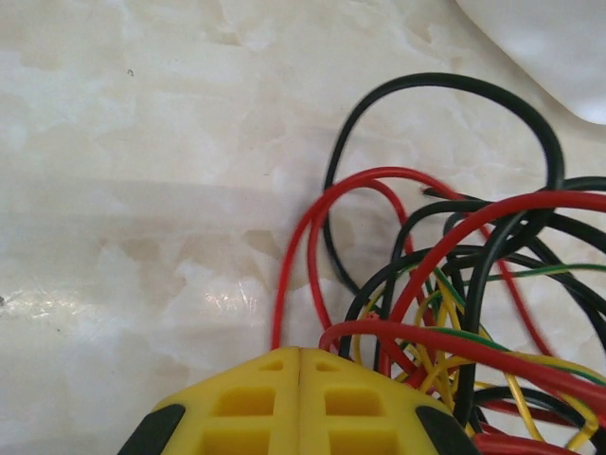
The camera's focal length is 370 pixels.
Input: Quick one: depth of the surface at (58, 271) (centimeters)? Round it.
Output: 10
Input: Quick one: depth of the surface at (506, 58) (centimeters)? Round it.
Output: 18
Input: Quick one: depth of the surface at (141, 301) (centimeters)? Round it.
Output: 11
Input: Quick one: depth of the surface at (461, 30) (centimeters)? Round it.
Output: 17
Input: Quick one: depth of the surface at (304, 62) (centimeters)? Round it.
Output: 14
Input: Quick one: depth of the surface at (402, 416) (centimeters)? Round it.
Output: 6
